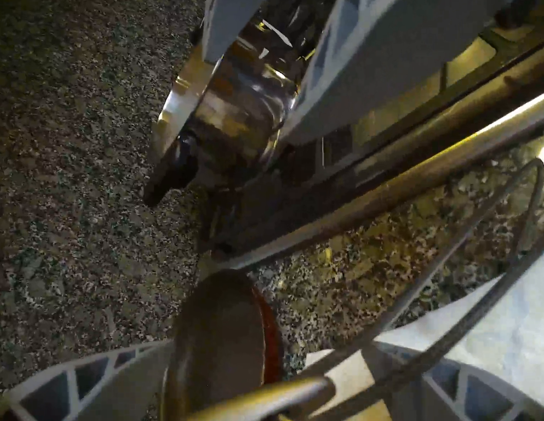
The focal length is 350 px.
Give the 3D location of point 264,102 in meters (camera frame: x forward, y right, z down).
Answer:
(0.348, -0.006, -0.107)

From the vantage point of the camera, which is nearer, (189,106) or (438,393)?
(438,393)

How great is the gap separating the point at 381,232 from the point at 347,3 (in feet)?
0.670

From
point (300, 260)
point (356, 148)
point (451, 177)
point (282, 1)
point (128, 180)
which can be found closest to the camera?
point (451, 177)

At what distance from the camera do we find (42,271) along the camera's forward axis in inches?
15.50

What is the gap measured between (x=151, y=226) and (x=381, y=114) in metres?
0.367

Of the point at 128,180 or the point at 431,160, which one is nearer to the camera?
the point at 431,160

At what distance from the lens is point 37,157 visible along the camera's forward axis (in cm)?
44.5

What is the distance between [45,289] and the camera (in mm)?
388

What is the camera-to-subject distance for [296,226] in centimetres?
34.1

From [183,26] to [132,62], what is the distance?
7.53 inches

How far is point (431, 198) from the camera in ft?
0.792

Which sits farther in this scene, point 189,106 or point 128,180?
point 128,180

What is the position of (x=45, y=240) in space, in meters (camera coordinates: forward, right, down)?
(0.411, -0.286, 0.034)

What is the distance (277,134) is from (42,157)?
1.091ft

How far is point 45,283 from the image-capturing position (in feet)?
1.282

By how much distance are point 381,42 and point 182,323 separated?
39.2cm

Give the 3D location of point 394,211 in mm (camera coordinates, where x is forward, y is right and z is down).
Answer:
(263, 94, 0)

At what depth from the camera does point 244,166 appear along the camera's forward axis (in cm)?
37.5

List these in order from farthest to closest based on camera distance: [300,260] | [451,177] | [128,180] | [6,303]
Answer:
[128,180]
[6,303]
[300,260]
[451,177]

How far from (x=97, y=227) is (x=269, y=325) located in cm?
30.7

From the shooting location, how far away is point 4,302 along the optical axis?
1.160 feet

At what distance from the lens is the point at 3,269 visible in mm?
367
